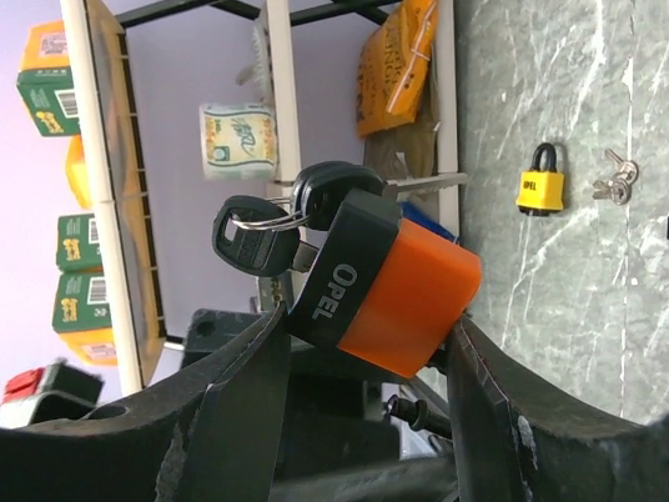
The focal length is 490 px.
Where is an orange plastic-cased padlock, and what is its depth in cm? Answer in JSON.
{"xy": [390, 287], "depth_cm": 12.9}
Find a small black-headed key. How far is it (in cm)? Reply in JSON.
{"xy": [256, 252], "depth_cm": 14.5}
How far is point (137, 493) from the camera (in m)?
0.058
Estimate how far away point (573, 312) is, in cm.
46.7
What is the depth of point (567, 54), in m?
0.444
